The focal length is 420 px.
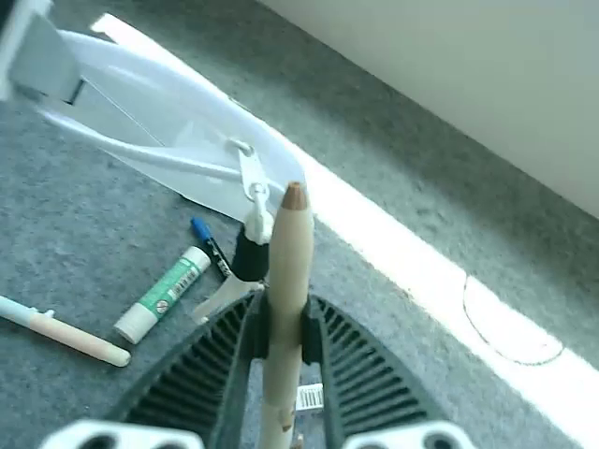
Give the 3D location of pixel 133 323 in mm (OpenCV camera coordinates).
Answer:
(-125, 69, 298)

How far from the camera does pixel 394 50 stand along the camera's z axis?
0.502m

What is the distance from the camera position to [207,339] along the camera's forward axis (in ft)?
0.336

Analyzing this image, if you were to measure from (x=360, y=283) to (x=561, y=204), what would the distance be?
0.860 feet

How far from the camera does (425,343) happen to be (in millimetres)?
333

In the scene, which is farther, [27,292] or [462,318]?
[462,318]

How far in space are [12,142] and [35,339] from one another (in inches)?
7.45

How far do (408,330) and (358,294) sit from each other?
0.048 meters

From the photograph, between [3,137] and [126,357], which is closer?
[126,357]

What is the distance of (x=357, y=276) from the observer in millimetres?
359

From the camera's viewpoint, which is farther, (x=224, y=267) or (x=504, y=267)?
(x=504, y=267)

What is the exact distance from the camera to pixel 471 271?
0.385m

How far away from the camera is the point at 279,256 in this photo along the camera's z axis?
0.378 feet

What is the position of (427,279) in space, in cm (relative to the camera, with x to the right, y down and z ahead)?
(10.2, 4.8, 37.2)

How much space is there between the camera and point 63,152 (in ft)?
1.239

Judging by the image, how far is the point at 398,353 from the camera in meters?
0.325

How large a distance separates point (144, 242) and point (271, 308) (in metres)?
0.250

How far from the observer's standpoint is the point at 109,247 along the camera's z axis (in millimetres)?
333

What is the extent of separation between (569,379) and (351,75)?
39.5cm

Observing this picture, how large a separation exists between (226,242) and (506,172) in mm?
322

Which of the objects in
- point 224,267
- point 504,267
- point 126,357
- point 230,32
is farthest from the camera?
point 230,32

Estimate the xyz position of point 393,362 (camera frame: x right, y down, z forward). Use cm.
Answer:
(1.9, 3.1, 9.7)

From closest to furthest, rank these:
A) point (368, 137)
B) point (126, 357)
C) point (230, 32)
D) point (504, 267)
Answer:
point (126, 357), point (504, 267), point (368, 137), point (230, 32)
